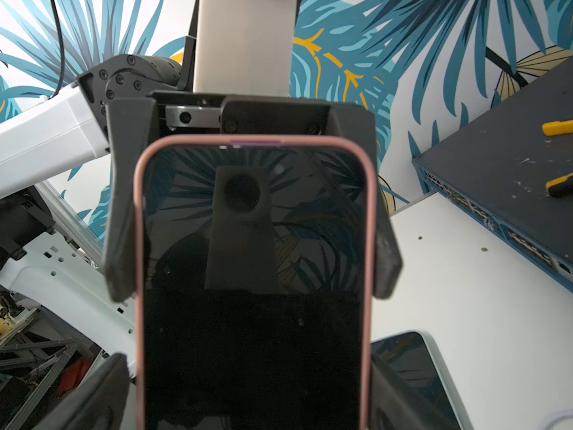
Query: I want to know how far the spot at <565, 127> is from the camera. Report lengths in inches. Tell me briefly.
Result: The depth of the spot at <565, 127> is 15.7 inches.
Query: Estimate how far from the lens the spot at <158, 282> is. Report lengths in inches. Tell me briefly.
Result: The spot at <158, 282> sits 3.1 inches from the camera.
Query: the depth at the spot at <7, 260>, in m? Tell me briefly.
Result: The estimated depth of the spot at <7, 260> from the camera is 0.245 metres.
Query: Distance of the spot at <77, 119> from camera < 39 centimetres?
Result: Yes.
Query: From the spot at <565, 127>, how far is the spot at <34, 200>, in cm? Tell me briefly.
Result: Taking depth into account, the spot at <565, 127> and the spot at <34, 200> are 66.4 centimetres apart.
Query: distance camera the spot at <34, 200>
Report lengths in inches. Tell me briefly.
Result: The range from the camera to the spot at <34, 200> is 11.4 inches.
